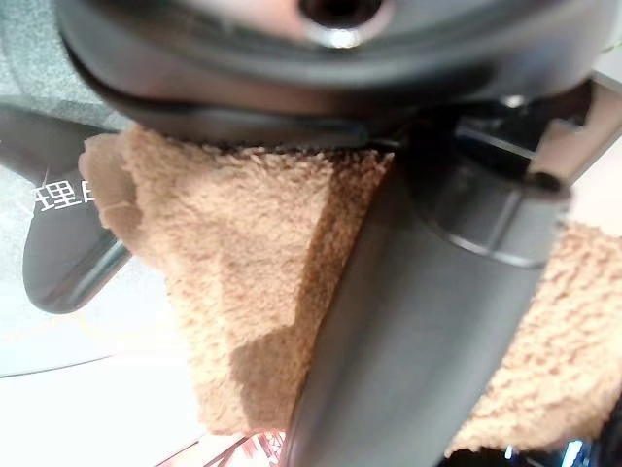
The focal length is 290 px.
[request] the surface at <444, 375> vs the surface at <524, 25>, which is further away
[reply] the surface at <444, 375>
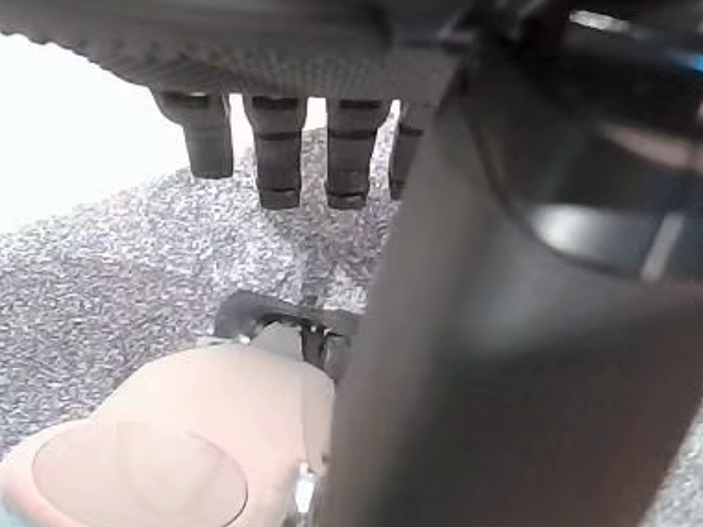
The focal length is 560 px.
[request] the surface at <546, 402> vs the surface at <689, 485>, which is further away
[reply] the surface at <689, 485>
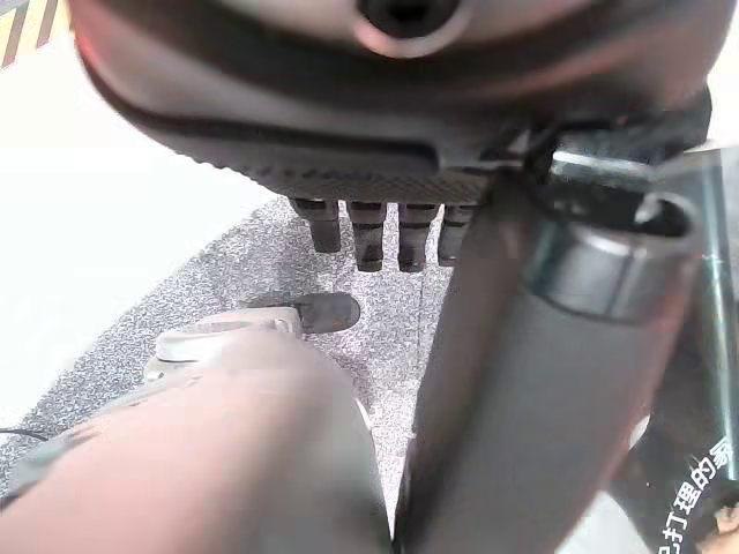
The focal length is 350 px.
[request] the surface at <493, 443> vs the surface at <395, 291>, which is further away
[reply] the surface at <395, 291>
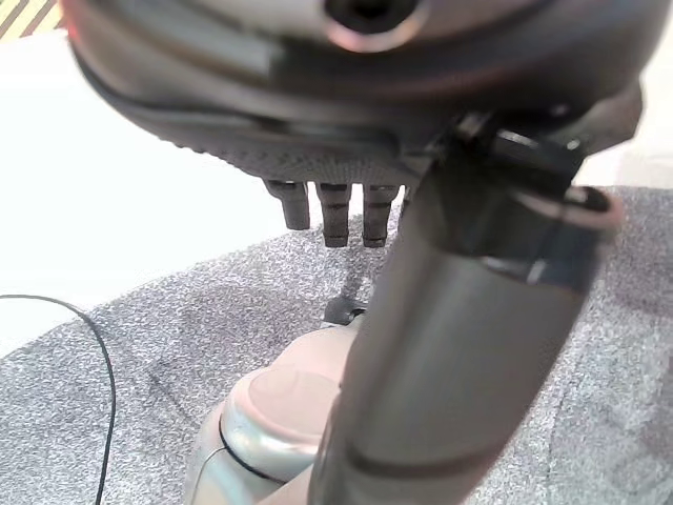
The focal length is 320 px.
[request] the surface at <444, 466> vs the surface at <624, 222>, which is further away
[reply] the surface at <624, 222>
